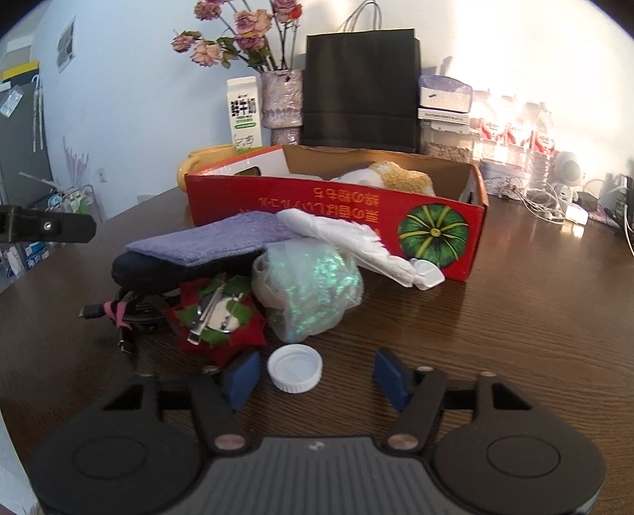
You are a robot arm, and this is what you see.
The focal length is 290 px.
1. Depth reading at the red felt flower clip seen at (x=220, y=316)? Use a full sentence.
The red felt flower clip seen at (x=220, y=316) lies at roughly 162 mm from the camera.
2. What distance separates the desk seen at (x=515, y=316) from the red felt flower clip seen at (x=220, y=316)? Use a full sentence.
In the real scene, the desk seen at (x=515, y=316) and the red felt flower clip seen at (x=220, y=316) are separated by 220 mm, point to point.
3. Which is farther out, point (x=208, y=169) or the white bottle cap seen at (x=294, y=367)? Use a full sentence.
When point (x=208, y=169) and the white bottle cap seen at (x=294, y=367) are compared by camera distance, the farther is point (x=208, y=169).
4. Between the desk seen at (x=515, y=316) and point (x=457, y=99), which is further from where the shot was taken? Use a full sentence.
Depth comparison of point (x=457, y=99) and the desk seen at (x=515, y=316): the farther is point (x=457, y=99).
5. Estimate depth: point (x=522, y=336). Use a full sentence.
From where the picture was taken, point (x=522, y=336) is about 181 mm away.
